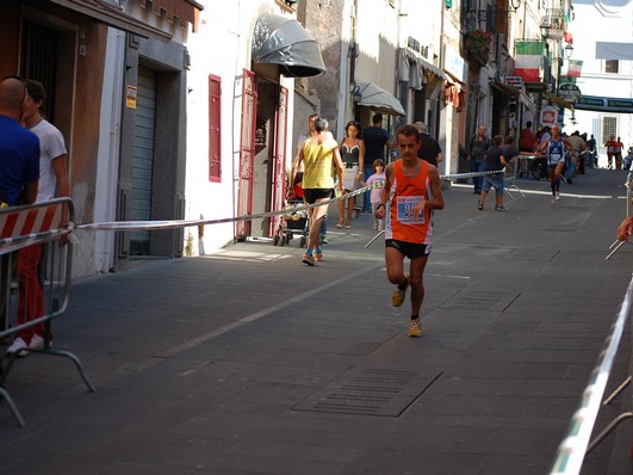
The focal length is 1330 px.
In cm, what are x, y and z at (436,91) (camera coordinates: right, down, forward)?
(361, -438, 4003)

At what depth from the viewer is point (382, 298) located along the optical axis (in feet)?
43.7

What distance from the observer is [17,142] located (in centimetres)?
834

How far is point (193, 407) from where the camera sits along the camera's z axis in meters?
7.78

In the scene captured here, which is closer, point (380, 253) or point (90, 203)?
point (90, 203)

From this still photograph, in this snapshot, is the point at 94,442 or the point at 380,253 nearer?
the point at 94,442

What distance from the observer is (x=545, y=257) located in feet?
60.4

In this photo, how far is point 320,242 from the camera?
59.8 ft

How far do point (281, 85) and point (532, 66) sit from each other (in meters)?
38.6

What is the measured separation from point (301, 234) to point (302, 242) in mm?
350

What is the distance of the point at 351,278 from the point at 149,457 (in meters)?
8.75

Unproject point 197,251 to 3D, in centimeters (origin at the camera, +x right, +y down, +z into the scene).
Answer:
(-158, 18, 1766)

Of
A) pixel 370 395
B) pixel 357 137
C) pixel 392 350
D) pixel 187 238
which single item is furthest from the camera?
pixel 357 137

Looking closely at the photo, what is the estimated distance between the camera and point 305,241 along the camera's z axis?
1916 centimetres

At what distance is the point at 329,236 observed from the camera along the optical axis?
69.5 ft

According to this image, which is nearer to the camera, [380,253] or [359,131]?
[380,253]

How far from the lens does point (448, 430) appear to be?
7340 mm

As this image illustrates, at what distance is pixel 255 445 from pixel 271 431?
362 mm

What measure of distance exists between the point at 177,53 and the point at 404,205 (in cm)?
649

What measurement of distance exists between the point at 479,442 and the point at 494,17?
4590 cm

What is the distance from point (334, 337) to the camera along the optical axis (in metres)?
10.7

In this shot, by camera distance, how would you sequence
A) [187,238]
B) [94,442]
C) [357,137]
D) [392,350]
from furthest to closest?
[357,137] > [187,238] > [392,350] > [94,442]

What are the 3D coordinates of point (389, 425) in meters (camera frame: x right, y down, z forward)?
(0.41, 1.05, 7.46)
